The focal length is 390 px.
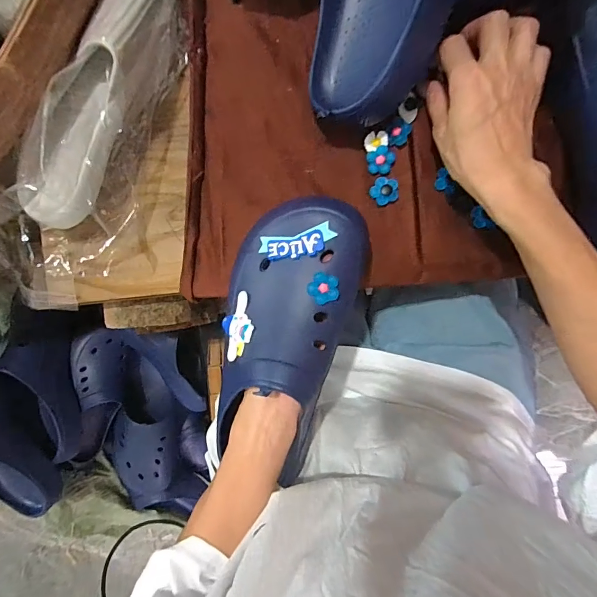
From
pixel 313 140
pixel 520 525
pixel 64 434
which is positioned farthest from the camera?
pixel 64 434

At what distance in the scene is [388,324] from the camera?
0.520 meters

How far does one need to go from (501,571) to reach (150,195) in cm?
41.3

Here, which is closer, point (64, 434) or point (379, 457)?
point (379, 457)

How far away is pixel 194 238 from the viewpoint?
1.266 ft

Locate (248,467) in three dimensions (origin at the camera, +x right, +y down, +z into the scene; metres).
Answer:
(-0.044, 0.144, 0.327)

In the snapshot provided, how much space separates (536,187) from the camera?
1.046 ft

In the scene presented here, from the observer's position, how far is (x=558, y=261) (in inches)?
12.61

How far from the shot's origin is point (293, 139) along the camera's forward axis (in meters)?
0.389

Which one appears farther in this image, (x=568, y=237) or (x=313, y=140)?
(x=313, y=140)

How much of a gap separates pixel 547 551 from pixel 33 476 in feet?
2.175

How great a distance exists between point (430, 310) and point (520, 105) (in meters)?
0.239

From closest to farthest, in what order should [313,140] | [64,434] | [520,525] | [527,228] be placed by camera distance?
[520,525] < [527,228] < [313,140] < [64,434]

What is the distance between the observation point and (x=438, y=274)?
1.312ft

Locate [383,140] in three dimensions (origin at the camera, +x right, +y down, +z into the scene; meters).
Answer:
(0.075, -0.144, 0.377)

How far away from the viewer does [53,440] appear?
59.5 cm

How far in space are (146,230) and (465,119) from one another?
0.300 metres

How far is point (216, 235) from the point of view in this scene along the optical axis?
0.388 metres

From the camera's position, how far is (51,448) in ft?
1.937

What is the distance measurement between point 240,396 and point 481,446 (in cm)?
28.6

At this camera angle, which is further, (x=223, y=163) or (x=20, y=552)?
(x=20, y=552)

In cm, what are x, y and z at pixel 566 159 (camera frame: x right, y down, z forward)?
(23.2, -12.1, 37.8)

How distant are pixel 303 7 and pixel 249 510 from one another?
0.462m
